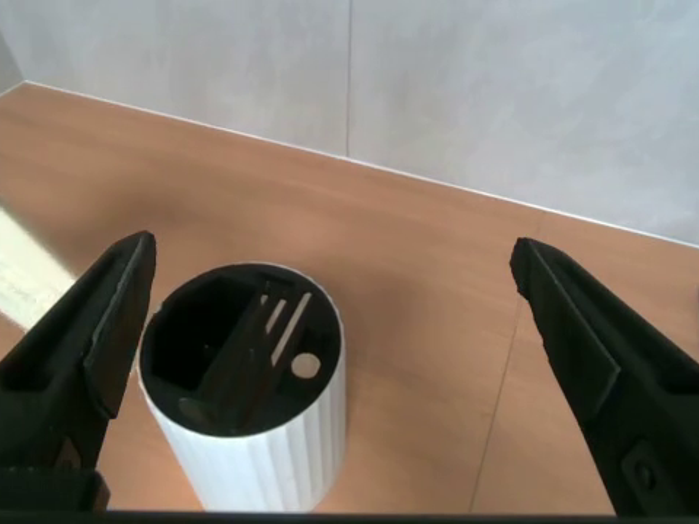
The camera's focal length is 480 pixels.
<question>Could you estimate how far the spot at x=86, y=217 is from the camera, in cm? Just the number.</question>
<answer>73.7</answer>
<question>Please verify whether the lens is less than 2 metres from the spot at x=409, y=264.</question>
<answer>yes</answer>
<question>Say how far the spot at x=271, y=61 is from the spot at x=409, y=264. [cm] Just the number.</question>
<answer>36.7</answer>
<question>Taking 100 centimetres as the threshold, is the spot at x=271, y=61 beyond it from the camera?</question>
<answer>no</answer>
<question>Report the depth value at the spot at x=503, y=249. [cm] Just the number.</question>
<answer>65.8</answer>
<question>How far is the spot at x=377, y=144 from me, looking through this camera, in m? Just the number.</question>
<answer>0.733</answer>
